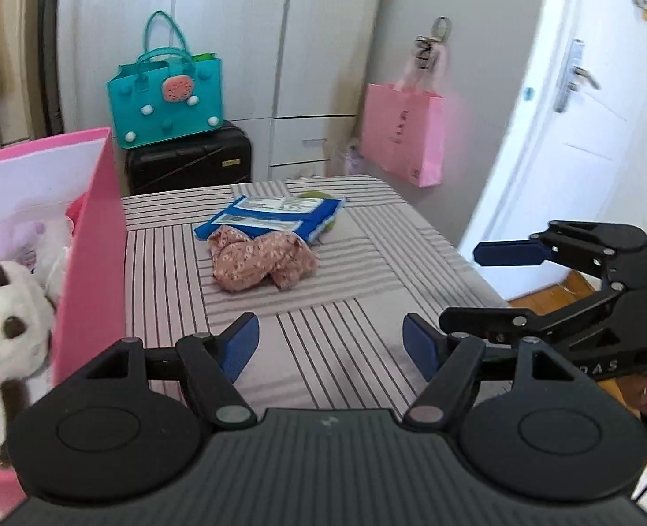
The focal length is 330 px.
1. the depth at the floral cloth at (264, 264)?
1. 23.8 cm 2. 47.3 cm
1
2. which of point (560, 202) and point (316, 225) does the camera see from farther away
1. point (316, 225) 2. point (560, 202)
2
3. Along the viewing direction, how far away is point (113, 285)?
1. 42.7 cm 2. 9.8 cm 3. 20.5 cm
3
4. Is point (351, 101) more in the foreground than point (321, 175)?
1. No 2. Yes
2
5. What is the distance between the floral cloth at (264, 264) and point (560, 202), measured point to point?
1. 54.4 cm 2. 12.9 cm 3. 111.8 cm 4. 26.5 cm
3
6. I need to know which of point (503, 142) and point (290, 22) is farther from the camera.
1. point (290, 22) 2. point (503, 142)
1
